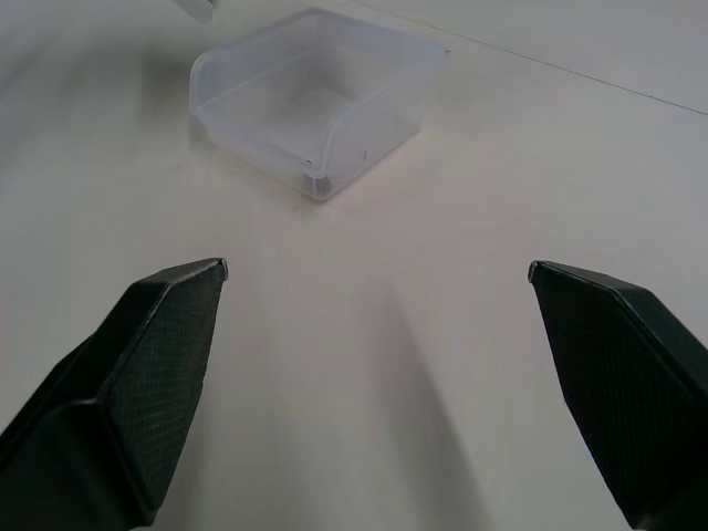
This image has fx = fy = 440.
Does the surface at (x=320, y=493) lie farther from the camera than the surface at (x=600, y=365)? yes
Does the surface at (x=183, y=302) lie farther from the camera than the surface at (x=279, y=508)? no
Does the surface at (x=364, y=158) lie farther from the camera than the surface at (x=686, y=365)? yes
